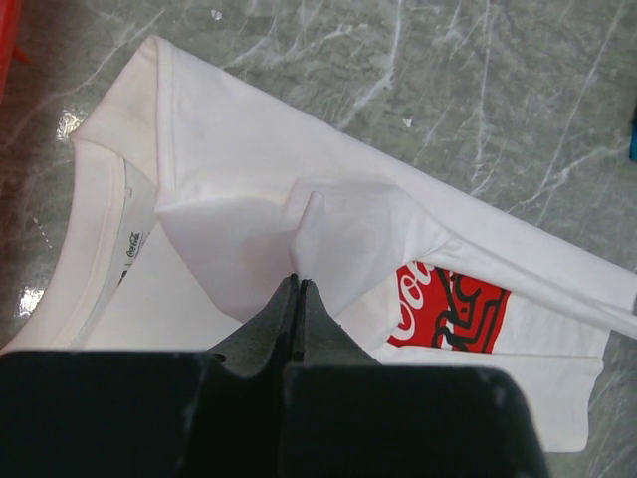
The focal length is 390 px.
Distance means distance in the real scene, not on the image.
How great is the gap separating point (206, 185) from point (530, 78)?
14.06 inches

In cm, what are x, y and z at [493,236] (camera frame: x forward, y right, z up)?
(39.1, 17.7, 0.5)

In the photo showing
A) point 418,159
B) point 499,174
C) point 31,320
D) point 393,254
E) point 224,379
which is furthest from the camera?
point 499,174

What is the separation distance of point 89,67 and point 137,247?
0.117 metres

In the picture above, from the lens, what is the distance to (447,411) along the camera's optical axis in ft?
0.101

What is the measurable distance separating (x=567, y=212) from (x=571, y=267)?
65 millimetres

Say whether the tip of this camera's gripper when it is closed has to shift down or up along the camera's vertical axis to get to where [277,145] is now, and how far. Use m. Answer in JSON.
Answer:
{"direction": "up", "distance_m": 0.088}

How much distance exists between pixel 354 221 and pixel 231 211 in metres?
0.089

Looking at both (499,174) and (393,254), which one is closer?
(393,254)

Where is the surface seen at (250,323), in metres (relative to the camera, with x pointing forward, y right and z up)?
(0.098, -0.017, -0.020)

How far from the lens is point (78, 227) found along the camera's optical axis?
0.247 metres

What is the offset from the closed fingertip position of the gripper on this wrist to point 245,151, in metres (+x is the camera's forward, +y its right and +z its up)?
(0.127, -0.045, 0.081)

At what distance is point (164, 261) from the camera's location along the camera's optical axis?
273mm

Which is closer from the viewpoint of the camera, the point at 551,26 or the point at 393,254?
the point at 393,254

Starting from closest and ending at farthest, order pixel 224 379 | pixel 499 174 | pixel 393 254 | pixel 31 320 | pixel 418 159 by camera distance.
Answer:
1. pixel 224 379
2. pixel 31 320
3. pixel 393 254
4. pixel 418 159
5. pixel 499 174

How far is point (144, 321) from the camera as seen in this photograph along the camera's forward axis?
272mm

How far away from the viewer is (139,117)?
0.252 meters

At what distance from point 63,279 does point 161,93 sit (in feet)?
0.443

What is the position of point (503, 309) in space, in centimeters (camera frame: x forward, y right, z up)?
(43.0, 20.7, -7.5)

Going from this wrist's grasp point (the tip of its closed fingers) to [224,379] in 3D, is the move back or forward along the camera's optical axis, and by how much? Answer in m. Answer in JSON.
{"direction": "back", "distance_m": 0.108}

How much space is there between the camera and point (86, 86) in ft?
0.785

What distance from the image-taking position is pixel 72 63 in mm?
235

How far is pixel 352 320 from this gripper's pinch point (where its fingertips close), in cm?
17.8

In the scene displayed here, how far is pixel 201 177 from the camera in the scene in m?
0.266

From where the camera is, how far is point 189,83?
25.4cm

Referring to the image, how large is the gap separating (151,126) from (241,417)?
0.248 meters

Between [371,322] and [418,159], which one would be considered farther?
[418,159]
